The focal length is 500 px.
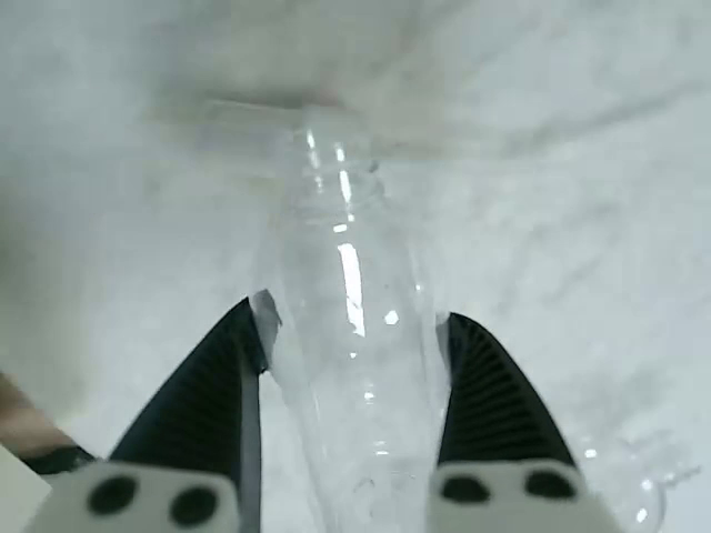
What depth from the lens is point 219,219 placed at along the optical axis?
152 millimetres

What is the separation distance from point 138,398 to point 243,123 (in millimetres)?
102

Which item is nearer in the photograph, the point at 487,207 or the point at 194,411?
the point at 194,411

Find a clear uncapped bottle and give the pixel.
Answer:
[347,322]

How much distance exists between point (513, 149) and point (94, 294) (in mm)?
136

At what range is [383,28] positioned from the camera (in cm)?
13.4

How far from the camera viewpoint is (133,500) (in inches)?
2.85

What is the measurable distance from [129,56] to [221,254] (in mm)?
60

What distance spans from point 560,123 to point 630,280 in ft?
0.210

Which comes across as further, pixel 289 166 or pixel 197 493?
pixel 289 166

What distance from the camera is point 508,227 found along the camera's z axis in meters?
0.161

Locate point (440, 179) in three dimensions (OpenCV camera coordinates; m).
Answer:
(0.023, -0.027, 0.153)

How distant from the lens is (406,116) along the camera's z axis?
0.473 ft

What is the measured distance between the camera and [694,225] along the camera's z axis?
168 mm

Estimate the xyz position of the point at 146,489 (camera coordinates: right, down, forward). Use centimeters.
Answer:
(-3.2, 3.3, 7.4)

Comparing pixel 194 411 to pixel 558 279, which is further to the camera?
pixel 558 279

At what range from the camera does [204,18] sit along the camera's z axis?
0.129m

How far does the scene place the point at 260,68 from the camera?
136 millimetres
